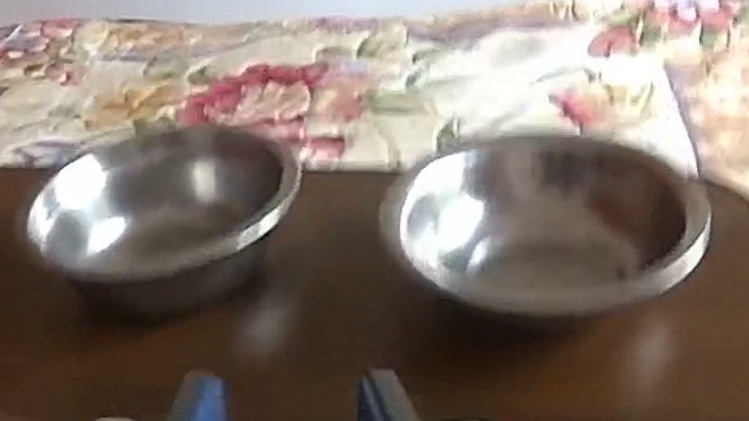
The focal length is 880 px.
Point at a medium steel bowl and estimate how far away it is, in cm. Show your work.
Position in the image: (536, 230)
Edges: (383, 228), (709, 228)
Span in pixels = 709 - 383 = 326 px
Real span ≈ 12.7 cm
Depth = focal length × real span / span in pixels = 880 × 12.7 / 326 = 34.3 cm
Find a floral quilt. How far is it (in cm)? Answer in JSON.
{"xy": [680, 81], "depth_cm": 109.2}
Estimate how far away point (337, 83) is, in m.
1.242
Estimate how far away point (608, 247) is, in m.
0.358
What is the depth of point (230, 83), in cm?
129.1
